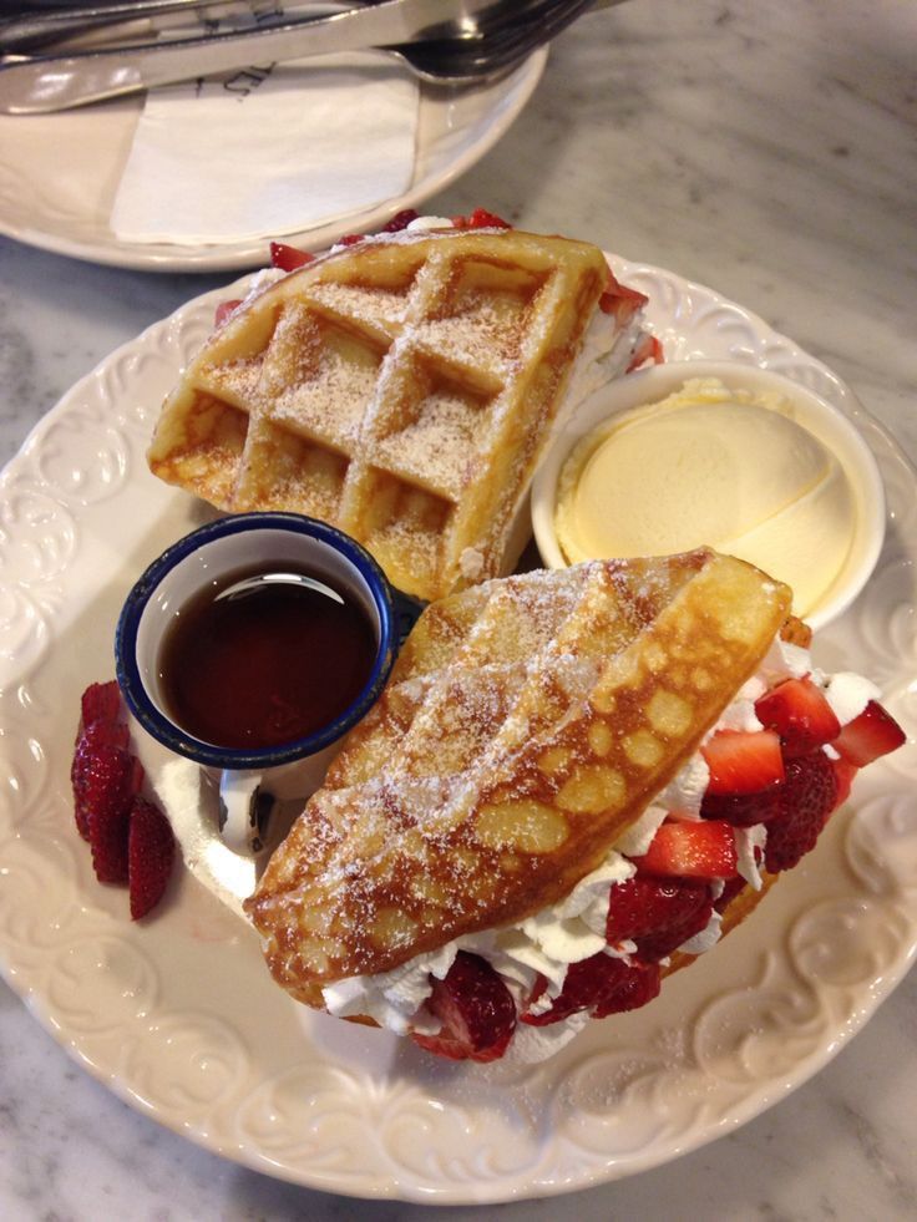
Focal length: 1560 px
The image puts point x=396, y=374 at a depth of 0.39 m.
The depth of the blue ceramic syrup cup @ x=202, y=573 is 0.38 m.
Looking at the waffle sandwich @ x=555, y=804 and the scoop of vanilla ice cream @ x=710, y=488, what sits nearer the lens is the waffle sandwich.
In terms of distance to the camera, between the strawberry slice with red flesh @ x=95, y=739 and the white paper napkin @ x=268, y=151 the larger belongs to the white paper napkin.
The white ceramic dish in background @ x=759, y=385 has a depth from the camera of 0.40 m.
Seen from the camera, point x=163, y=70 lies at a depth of 0.51 m.
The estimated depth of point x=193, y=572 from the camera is 0.38 m.
